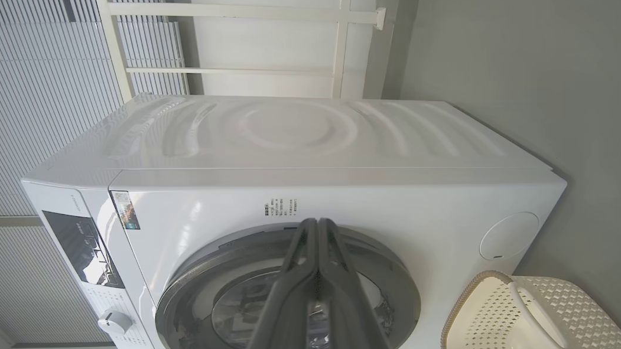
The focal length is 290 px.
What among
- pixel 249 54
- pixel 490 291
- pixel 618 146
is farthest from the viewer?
pixel 249 54

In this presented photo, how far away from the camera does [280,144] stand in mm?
488

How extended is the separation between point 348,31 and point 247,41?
14.73 inches

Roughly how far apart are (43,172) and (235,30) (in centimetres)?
83.1

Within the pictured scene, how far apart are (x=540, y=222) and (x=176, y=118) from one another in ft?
2.201

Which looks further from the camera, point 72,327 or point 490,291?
point 72,327

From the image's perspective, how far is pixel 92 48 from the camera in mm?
1060

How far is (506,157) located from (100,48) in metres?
1.342

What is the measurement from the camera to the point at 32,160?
1.253 m

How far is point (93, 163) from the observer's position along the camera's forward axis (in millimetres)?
411

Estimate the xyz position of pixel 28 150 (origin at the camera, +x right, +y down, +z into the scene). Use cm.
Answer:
(-126.4, -10.7, 122.9)

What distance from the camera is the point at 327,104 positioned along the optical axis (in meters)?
0.685

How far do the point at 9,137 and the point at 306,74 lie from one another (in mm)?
1324

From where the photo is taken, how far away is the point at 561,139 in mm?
463

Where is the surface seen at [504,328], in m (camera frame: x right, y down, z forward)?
(0.382, 0.304, 0.552)

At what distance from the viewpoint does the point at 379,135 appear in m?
0.543

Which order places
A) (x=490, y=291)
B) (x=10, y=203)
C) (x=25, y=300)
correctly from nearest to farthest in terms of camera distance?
(x=490, y=291) < (x=10, y=203) < (x=25, y=300)

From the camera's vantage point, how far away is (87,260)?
43.3 centimetres

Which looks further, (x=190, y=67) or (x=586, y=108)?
(x=190, y=67)

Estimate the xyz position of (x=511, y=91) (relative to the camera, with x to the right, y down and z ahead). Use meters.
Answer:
(0.396, -0.164, 0.563)

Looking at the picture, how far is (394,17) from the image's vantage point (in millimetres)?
922

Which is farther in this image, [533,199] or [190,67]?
[190,67]

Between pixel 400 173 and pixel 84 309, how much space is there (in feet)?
7.118
